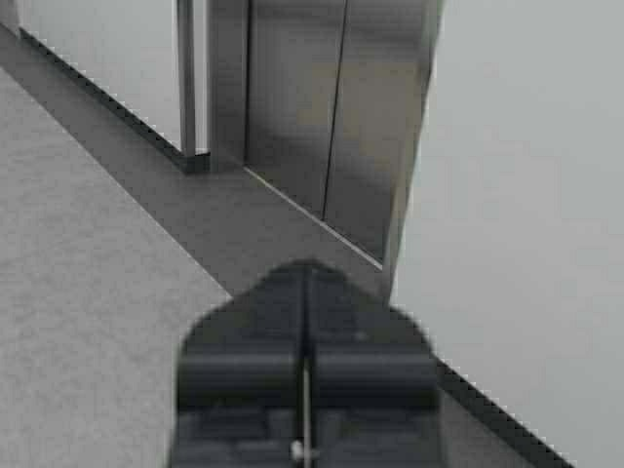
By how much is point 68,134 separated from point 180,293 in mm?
1260

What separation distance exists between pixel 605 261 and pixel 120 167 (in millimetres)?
1951

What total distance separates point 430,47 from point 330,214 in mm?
976

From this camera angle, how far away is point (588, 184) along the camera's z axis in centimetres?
120.9

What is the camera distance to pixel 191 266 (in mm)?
2094

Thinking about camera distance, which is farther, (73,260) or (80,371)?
(73,260)

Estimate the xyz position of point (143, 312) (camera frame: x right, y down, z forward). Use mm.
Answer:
(-494, 182, 1886)

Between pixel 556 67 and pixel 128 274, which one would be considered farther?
pixel 128 274

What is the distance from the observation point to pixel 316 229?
91.33 inches

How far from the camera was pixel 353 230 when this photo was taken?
2.23 m

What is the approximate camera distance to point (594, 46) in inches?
44.45

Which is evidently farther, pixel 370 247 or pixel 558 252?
pixel 370 247

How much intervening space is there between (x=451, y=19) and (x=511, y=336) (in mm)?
712

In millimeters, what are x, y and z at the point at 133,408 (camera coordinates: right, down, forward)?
(-442, 389, 1585)

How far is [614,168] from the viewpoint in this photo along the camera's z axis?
3.808ft

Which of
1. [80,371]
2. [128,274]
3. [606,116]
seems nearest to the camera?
[606,116]

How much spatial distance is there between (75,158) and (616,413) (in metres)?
2.20

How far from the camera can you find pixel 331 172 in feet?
7.35

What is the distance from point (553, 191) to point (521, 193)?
76 mm

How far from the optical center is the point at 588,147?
1.19m

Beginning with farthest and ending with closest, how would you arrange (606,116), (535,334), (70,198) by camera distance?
(70,198)
(535,334)
(606,116)

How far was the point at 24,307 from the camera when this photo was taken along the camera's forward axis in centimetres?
187.0

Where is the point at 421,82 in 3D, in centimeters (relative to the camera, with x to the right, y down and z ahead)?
(24.7, -38.0, 145.3)
